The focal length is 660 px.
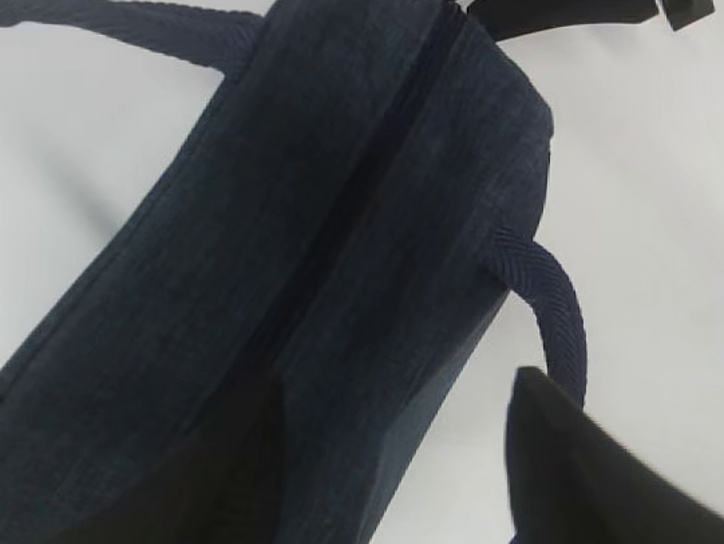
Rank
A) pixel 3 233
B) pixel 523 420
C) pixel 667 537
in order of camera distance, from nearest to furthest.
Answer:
pixel 667 537
pixel 523 420
pixel 3 233

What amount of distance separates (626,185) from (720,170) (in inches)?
2.29

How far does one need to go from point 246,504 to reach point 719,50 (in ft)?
1.322

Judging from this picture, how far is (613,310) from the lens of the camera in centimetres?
36.4

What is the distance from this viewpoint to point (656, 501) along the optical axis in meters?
0.077

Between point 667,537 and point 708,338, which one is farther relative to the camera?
point 708,338

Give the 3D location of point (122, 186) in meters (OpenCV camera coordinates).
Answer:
(-0.123, -0.044, 0.344)

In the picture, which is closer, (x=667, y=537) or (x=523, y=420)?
(x=667, y=537)

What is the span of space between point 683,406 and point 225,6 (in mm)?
331

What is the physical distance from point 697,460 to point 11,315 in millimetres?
366

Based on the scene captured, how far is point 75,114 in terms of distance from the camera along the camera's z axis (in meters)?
0.345

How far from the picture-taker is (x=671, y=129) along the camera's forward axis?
37.6cm

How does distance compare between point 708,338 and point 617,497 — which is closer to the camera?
point 617,497

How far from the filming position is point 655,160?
0.373 metres

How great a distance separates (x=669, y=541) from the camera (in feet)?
0.224

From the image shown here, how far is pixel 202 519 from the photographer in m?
0.075

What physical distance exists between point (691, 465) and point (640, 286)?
0.100 m

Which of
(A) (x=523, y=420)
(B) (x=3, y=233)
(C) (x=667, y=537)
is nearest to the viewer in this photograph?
(C) (x=667, y=537)

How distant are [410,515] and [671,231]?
213 mm

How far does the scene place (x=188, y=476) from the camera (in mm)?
84

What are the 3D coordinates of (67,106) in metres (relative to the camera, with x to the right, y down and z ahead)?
(-0.152, -0.086, 0.345)

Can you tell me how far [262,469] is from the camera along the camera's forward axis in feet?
0.335

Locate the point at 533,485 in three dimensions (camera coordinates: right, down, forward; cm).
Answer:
(2.6, 3.2, 10.1)
